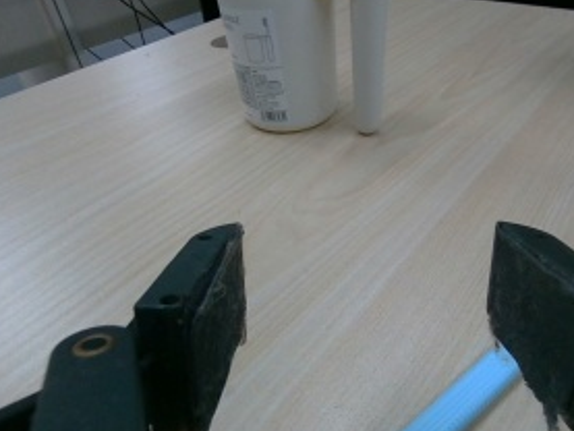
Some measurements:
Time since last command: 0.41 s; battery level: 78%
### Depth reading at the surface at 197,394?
7.3 cm

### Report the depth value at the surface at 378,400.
15.9 cm

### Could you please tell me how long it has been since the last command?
0.41 s

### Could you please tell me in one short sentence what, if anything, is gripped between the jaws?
The jaws are open and nothing is gripped between them.

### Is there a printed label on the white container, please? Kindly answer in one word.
Yes

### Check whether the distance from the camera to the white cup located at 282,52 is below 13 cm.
no

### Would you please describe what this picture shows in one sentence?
Two dark gripper jaws are open above a light wood-grain table, with a light blue stick-like object near the right jaw and a white container with a printed label further back.

